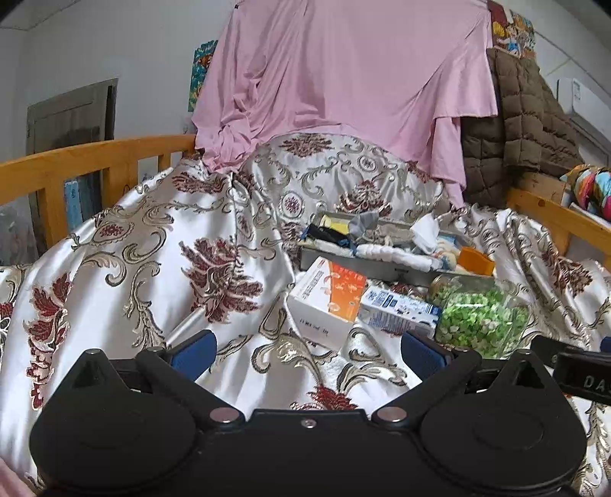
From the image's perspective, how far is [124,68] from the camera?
1.014 metres

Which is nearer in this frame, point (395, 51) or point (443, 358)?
point (443, 358)

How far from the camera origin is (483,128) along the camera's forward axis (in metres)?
0.799

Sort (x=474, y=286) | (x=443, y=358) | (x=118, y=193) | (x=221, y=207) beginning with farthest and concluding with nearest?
(x=118, y=193)
(x=221, y=207)
(x=474, y=286)
(x=443, y=358)

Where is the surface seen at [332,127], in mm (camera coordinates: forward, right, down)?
(929, 83, -480)

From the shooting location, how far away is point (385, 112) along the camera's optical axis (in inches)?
42.76

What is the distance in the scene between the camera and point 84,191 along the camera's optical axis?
1245 millimetres

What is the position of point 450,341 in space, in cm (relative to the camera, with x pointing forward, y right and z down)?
(34.4, 19.2, 10.6)

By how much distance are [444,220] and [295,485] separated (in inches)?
32.93

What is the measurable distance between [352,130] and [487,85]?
0.551m

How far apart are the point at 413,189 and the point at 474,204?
260 millimetres

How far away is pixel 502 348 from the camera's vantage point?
301 mm

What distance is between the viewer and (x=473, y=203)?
2.866 feet

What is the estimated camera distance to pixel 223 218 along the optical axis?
1.421 feet

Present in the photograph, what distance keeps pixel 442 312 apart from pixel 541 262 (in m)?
0.363

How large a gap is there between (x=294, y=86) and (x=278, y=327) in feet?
3.787

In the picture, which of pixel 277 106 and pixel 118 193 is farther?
pixel 277 106

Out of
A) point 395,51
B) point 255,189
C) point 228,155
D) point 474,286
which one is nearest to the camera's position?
point 474,286

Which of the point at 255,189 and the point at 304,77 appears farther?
the point at 304,77

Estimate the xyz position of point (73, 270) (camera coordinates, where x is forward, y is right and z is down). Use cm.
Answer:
(24.4, -26.9, 0.8)

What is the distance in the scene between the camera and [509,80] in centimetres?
65.3

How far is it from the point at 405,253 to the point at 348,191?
0.381 meters

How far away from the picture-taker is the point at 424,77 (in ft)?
3.316
